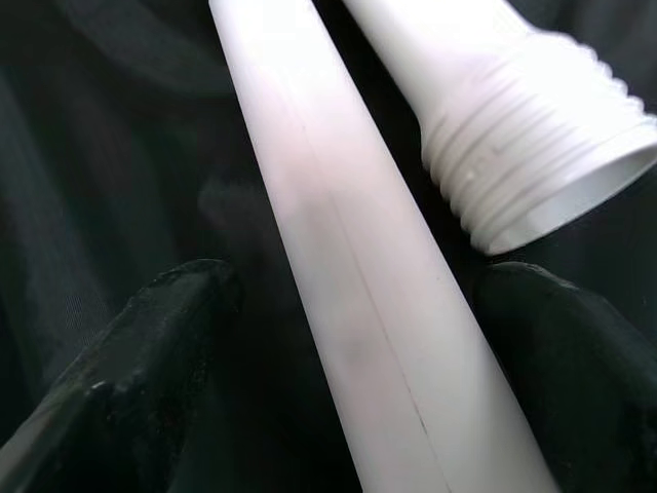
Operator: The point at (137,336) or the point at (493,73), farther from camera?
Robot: The point at (493,73).
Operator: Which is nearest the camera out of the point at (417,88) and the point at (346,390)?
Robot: The point at (346,390).
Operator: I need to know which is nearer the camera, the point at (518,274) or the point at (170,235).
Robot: The point at (518,274).
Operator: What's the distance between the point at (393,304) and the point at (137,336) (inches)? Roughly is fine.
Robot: About 2 inches.
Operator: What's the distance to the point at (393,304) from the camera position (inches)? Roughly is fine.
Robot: About 3 inches.
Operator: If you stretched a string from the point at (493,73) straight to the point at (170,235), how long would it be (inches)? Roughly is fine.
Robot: About 4 inches.
